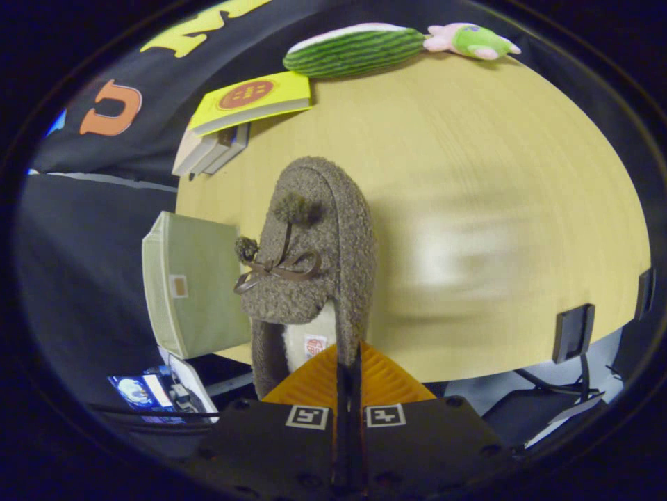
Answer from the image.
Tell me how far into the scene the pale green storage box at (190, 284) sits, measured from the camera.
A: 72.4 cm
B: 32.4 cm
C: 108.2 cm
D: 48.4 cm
B
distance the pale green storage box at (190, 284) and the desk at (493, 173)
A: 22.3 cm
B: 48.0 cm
B
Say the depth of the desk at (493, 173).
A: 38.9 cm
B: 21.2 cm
B
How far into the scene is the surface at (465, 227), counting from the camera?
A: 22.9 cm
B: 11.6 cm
A
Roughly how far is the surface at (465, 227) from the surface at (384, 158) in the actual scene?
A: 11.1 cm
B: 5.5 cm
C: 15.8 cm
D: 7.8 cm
C
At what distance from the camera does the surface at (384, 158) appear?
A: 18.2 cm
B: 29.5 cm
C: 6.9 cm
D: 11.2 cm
B
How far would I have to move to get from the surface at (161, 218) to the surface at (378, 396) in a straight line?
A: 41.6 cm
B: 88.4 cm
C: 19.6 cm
A
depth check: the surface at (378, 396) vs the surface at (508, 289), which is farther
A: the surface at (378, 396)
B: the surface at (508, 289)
B
